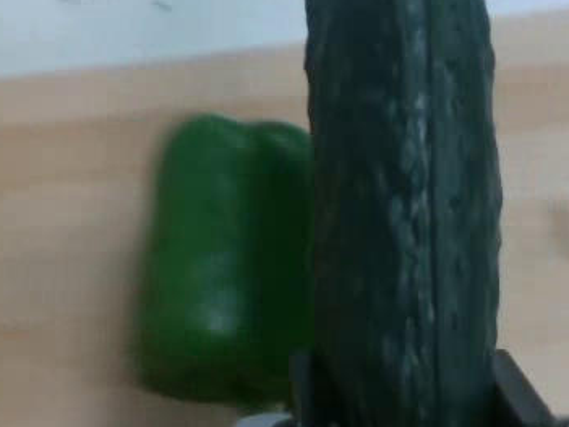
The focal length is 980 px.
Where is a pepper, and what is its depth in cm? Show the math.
Position in the image: (214, 258)
Edges: (215, 403), (243, 120)
Apparent size = √((243 − 215)² + (403 − 120)²) = 284 px
Actual size ≈ 7.9 cm
Depth = focal length × actual size / apparent size = 980 × 7.9 / 284 = 27.3 cm
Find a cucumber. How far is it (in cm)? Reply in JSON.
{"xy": [409, 163], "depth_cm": 15.1}
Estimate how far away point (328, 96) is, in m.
0.163
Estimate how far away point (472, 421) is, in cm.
15.0
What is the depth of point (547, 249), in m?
0.314
